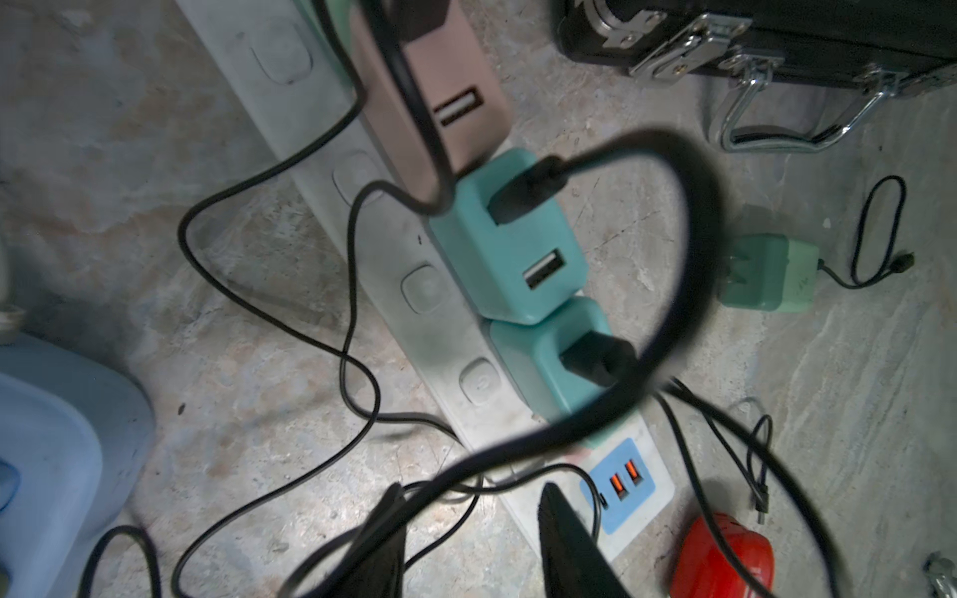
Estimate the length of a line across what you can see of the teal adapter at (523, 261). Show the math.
Physical size ≈ 4.0 cm
Opposite edges: (468, 176), (554, 309)
Size in the image = sqrt((554 - 468)^2 + (309 - 176)^2) = 158 px
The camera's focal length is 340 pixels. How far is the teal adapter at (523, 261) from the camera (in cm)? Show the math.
Distance = focal length * physical size / size in the image = 340 * 4.0 / 158 = 8.6 cm
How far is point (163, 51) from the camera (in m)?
0.122
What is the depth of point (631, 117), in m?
0.182
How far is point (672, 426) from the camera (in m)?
0.209
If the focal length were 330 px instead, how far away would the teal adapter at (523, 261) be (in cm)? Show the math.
Distance = focal length * physical size / size in the image = 330 * 4.0 / 158 = 8.4 cm
